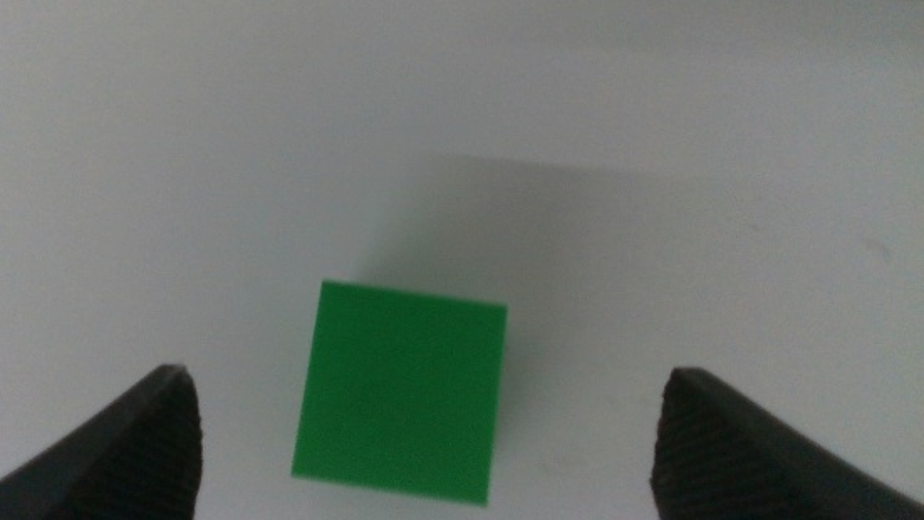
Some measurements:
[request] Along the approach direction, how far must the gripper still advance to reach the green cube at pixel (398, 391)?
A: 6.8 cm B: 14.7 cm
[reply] A: 6.8 cm
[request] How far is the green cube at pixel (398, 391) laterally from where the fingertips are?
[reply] Left: 0.4 cm
